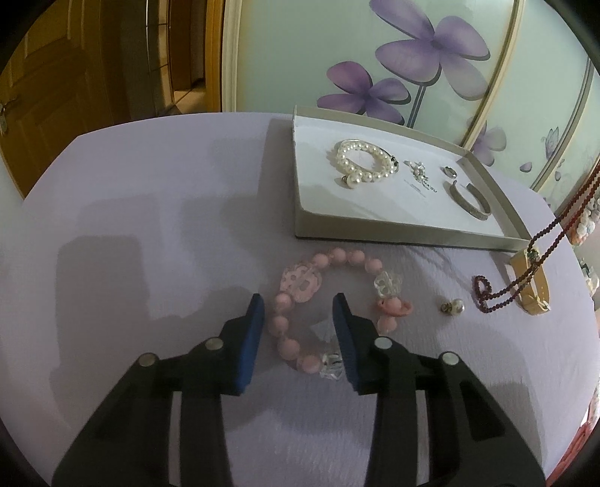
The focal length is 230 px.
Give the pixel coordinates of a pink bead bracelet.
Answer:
(330, 300)

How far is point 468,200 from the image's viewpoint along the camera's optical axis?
23.2cm

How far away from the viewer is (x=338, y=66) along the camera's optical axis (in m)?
0.465

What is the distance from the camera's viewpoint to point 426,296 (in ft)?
0.475

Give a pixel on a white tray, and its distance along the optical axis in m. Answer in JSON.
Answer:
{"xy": [311, 221], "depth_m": 0.144}

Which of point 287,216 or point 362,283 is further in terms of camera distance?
point 287,216

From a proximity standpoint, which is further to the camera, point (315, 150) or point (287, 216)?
point (315, 150)

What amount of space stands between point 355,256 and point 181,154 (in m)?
0.197

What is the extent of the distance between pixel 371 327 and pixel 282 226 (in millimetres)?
100

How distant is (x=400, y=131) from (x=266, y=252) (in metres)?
0.261

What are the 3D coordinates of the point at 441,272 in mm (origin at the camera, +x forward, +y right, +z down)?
(159, 115, 22)

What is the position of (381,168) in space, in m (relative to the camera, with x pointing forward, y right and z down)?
(0.228, 0.089, -0.082)

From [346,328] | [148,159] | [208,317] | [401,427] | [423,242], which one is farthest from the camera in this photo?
[148,159]

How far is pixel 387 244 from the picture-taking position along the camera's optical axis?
167 millimetres

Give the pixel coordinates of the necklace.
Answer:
(563, 221)

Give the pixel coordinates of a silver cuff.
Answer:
(471, 200)

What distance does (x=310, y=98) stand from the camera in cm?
54.7

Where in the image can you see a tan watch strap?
[533,289]

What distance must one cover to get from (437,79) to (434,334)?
0.719m

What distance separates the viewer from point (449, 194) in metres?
0.230

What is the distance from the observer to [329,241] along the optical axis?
0.161 meters

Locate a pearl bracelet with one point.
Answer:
[366, 161]

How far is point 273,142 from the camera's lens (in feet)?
0.764
